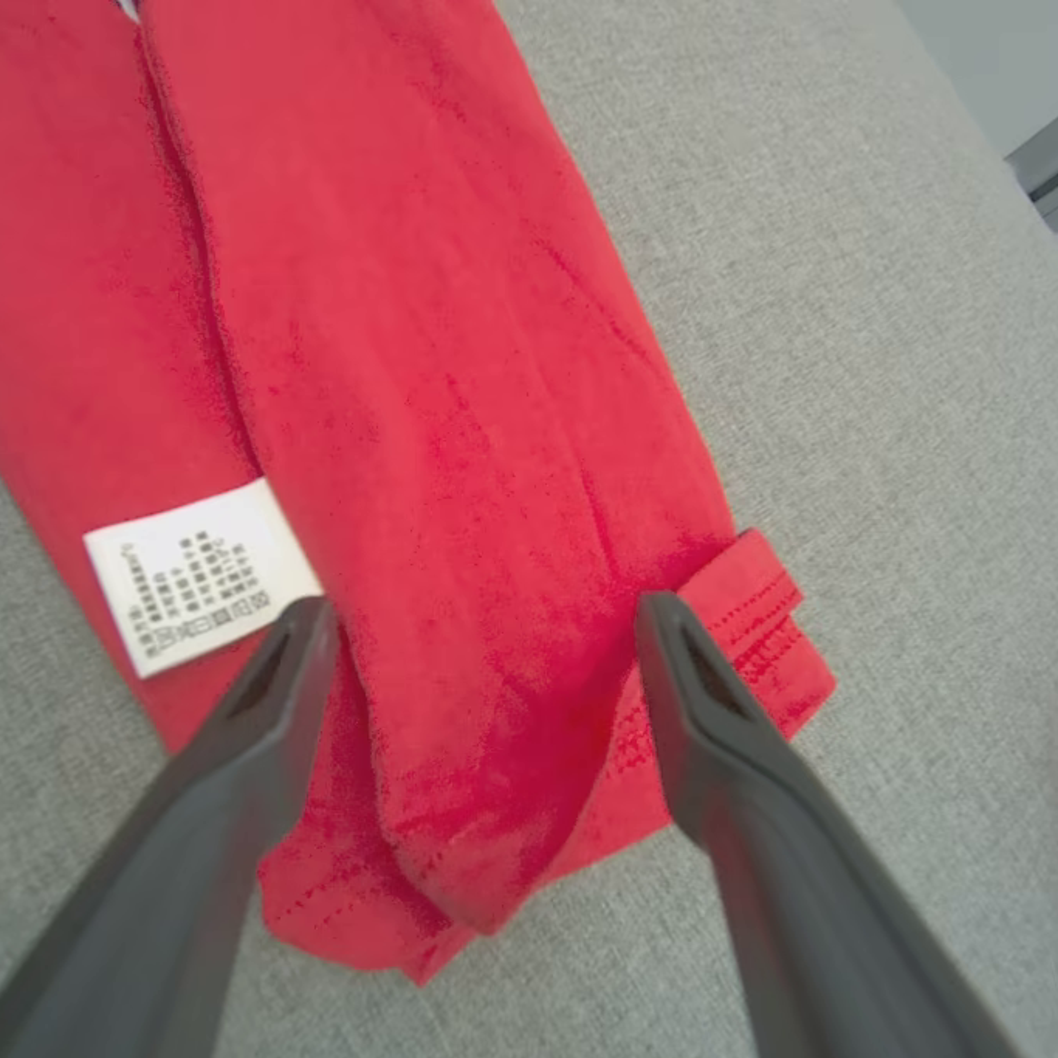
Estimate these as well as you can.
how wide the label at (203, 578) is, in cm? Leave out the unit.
3.1
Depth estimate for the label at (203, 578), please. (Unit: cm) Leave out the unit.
12.6
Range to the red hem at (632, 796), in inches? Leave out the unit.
5.4
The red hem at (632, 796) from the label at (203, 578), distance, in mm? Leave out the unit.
84
